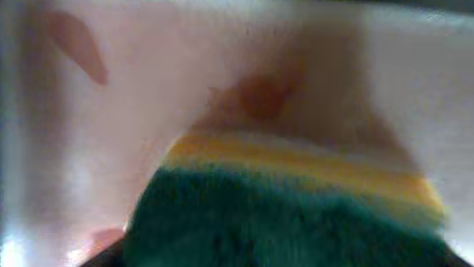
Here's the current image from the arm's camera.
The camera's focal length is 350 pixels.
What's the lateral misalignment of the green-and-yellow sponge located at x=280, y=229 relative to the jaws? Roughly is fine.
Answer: Right: 2 millimeters
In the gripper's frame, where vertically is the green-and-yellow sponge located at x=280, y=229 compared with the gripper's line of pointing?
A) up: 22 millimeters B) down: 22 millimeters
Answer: A
